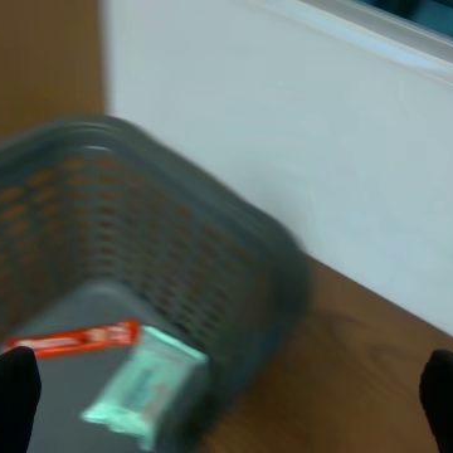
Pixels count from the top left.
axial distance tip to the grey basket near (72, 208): 36 cm.
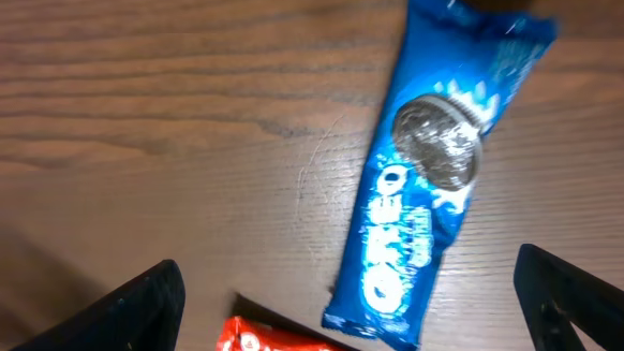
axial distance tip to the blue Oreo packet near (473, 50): 7 cm.
